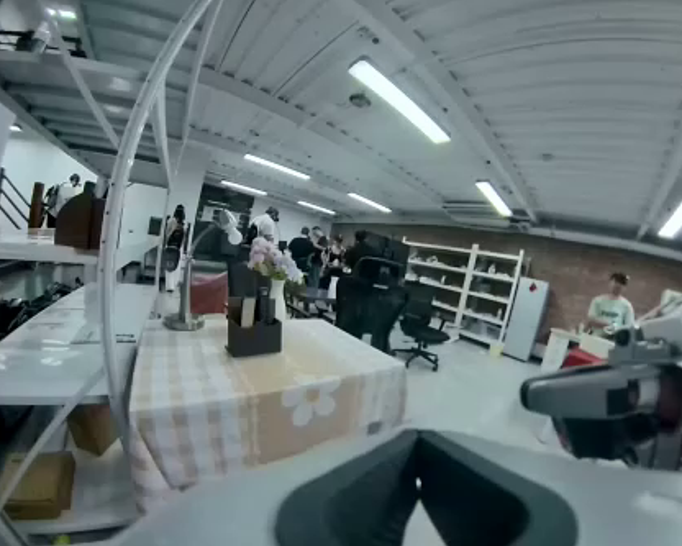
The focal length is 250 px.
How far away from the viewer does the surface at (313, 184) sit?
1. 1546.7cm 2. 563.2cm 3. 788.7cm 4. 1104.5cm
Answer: 2. 563.2cm
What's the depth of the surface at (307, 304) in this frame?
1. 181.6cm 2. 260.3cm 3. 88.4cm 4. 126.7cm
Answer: 2. 260.3cm
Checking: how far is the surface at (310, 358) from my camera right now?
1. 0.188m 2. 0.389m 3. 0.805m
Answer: 3. 0.805m
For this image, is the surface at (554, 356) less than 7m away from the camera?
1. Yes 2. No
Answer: 1. Yes
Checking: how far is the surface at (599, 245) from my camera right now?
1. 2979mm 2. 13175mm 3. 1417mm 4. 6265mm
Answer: 1. 2979mm
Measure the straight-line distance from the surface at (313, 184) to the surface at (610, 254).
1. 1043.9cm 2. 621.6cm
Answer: 2. 621.6cm
